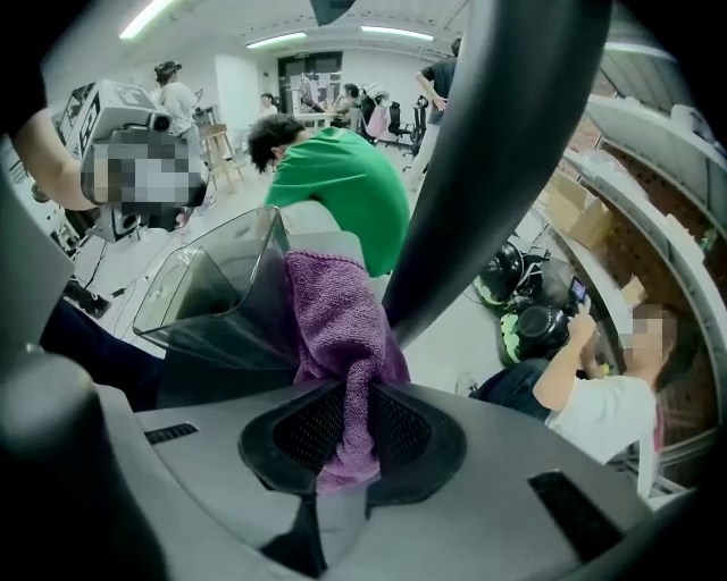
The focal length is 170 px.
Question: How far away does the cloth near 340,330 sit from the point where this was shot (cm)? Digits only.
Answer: 10.3

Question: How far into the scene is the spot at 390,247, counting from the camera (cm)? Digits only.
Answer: 64.6

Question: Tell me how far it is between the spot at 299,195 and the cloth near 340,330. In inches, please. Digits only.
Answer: 21.9

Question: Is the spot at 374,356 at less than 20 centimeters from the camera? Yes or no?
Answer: Yes.

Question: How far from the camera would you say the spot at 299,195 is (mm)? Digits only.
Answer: 502

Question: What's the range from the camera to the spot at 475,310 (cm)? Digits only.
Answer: 92.2

